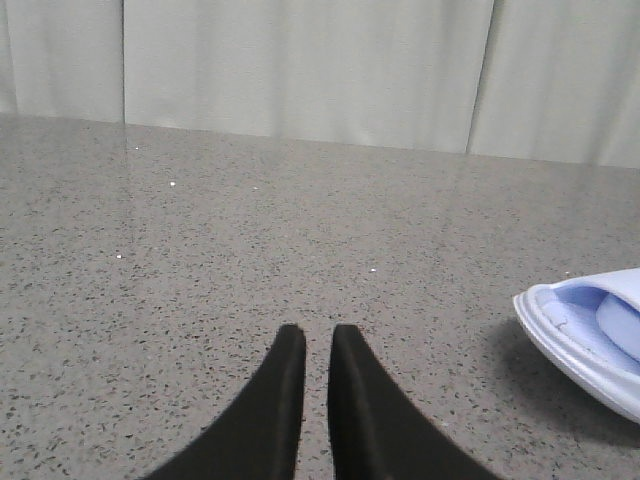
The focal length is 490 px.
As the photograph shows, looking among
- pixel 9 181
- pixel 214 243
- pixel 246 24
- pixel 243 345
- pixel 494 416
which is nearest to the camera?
pixel 494 416

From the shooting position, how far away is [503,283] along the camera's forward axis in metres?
0.339

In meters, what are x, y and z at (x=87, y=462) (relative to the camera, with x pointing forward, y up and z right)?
(0.180, -0.088, -0.084)

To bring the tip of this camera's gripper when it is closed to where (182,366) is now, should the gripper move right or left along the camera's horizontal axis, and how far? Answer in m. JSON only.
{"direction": "left", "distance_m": 0.064}

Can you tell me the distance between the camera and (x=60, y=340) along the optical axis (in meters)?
0.237

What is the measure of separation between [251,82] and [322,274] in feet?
1.142

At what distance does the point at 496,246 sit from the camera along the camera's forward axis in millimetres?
392

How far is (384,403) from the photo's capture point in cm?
8.1

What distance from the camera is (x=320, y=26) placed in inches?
23.34

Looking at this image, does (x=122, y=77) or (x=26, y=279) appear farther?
(x=122, y=77)

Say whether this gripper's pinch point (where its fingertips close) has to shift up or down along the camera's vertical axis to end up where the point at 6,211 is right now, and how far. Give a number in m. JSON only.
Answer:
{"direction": "up", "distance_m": 0.039}

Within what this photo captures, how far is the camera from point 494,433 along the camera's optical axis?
21.5 cm

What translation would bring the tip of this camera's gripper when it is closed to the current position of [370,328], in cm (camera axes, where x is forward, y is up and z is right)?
(15.7, -2.7, 2.8)

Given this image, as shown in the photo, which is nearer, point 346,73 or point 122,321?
point 122,321

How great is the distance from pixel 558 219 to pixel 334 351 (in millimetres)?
428

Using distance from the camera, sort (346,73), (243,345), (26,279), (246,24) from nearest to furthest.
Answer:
1. (243,345)
2. (26,279)
3. (246,24)
4. (346,73)

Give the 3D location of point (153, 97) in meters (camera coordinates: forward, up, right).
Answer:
(0.582, 0.144, -0.196)

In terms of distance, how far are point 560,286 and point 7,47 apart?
593mm

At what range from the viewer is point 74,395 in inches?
8.17

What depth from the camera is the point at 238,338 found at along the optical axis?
0.253 meters

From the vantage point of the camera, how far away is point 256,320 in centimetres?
26.8

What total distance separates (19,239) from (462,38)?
516 mm

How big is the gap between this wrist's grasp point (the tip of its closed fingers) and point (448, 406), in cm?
13.5

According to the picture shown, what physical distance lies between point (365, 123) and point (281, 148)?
4.95 inches

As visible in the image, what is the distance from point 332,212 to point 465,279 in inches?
5.04

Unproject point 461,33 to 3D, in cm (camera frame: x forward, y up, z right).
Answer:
(59.8, 22.5, 17.0)

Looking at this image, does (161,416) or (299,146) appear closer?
(161,416)
